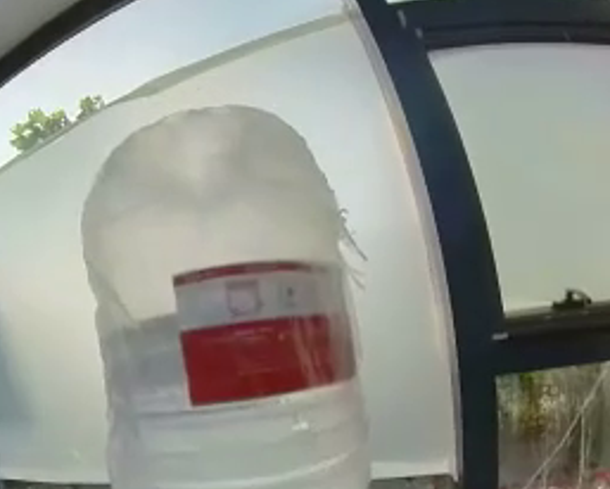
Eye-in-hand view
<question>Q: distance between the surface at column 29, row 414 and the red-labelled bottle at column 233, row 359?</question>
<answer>~1.207 meters</answer>
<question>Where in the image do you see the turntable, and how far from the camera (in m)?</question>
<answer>I can't spot any turntable.</answer>
